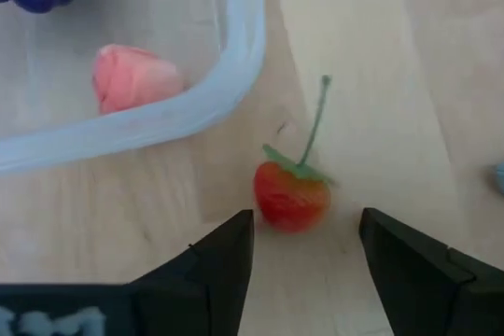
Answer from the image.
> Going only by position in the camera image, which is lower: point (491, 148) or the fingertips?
The fingertips
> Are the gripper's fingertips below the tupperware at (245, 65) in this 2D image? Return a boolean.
True
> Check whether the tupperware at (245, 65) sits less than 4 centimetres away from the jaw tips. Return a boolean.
False
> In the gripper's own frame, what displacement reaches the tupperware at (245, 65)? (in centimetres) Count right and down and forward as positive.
(-2.3, -5.2, 2.4)
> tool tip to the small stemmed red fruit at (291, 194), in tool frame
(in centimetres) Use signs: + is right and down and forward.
(-0.6, -1.2, -0.4)
